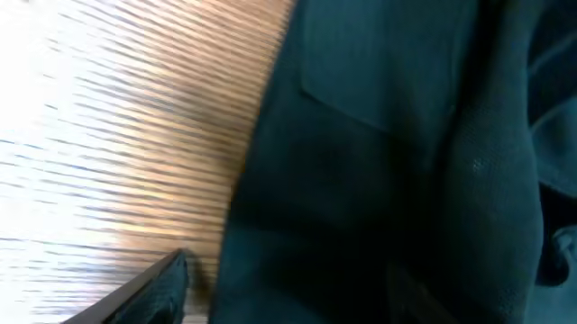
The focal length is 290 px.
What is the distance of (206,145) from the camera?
94 millimetres

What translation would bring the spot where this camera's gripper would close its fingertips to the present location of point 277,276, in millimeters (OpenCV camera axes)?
(-4, 11, 18)

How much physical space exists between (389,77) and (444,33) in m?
0.03

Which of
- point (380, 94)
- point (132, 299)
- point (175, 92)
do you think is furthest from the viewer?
point (380, 94)

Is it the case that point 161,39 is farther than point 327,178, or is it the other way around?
point 327,178

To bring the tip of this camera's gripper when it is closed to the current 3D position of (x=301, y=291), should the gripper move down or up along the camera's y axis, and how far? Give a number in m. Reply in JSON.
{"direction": "down", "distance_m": 0.019}

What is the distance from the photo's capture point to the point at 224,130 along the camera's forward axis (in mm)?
95

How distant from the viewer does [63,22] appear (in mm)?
74

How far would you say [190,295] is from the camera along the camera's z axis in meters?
0.10

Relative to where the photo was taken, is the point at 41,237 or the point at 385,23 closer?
the point at 41,237

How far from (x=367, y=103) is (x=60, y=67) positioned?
0.10 m

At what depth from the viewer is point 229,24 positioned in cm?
8.8

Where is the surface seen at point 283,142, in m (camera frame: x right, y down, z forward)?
(-0.002, -0.007, 0.102)

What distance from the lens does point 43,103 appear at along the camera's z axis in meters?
0.08

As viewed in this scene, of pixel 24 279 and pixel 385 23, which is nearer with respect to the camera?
pixel 24 279

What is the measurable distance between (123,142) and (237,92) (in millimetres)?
37

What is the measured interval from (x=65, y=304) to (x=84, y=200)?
3.4 centimetres

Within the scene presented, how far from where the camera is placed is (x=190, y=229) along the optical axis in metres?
0.10

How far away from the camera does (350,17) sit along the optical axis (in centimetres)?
9.8

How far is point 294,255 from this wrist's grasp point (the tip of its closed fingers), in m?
0.02

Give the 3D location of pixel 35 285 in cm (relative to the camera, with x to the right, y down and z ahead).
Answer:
(-7.4, 3.6, 8.4)

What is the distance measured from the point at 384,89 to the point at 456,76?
1.41 inches

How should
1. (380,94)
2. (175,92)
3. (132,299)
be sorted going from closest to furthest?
(132,299)
(175,92)
(380,94)

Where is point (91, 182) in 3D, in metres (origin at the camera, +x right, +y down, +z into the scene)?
(-0.057, 0.006, 0.084)

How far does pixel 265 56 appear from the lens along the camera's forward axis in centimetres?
9.4

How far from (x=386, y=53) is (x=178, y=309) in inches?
4.44

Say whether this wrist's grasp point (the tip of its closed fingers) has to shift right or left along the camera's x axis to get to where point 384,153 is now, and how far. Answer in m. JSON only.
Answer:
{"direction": "right", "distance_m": 0.040}
